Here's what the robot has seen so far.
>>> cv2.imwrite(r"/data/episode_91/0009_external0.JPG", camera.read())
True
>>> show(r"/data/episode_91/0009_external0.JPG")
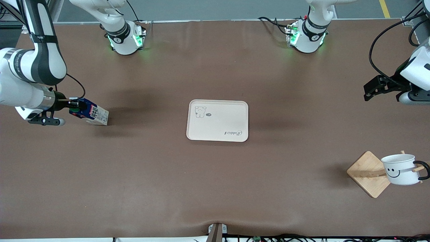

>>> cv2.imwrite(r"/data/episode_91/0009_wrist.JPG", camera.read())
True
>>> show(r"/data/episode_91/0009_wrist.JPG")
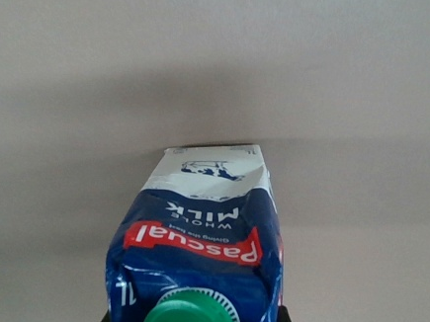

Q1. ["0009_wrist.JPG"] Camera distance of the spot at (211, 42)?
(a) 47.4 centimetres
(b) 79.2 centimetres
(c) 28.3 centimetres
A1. (c)

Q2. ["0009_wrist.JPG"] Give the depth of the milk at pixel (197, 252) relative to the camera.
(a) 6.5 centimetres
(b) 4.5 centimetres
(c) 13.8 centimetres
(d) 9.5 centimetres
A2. (c)

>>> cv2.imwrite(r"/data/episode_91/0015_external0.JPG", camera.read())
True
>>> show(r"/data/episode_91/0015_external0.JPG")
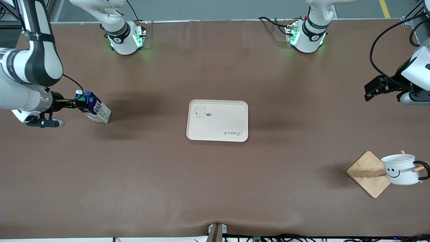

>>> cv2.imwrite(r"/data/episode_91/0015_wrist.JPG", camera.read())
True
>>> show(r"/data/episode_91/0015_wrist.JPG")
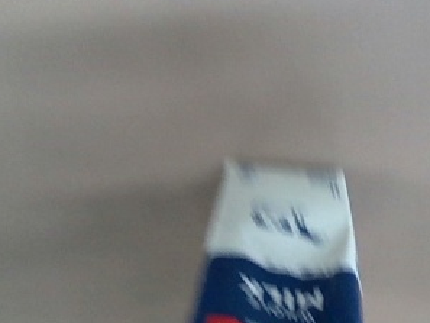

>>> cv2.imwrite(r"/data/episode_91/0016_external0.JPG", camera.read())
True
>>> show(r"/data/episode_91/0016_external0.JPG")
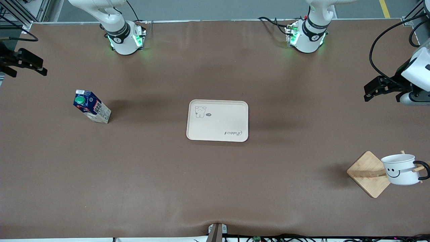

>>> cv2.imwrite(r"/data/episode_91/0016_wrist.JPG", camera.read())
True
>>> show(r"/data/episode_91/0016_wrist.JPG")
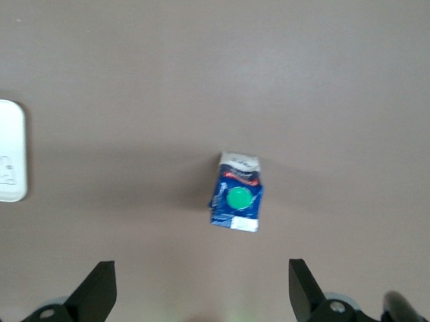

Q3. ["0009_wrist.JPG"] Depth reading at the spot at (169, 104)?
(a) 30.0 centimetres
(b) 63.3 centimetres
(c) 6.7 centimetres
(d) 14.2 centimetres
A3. (a)

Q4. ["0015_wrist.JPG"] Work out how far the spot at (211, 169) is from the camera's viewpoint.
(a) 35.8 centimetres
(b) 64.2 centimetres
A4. (a)

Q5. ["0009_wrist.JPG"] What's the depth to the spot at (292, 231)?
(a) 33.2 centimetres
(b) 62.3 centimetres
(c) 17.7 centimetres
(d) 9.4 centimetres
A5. (a)

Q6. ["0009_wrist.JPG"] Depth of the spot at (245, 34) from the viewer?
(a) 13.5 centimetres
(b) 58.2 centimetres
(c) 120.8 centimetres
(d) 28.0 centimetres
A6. (d)

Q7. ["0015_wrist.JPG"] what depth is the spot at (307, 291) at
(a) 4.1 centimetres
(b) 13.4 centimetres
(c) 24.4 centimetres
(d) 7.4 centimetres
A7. (c)

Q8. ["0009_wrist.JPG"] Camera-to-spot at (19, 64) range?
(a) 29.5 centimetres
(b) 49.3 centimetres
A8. (a)

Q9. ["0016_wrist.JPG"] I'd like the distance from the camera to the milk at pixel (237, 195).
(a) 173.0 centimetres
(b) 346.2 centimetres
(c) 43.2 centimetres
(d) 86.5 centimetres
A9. (c)

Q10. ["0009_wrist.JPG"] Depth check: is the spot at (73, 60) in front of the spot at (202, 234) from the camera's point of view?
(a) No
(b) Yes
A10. (a)

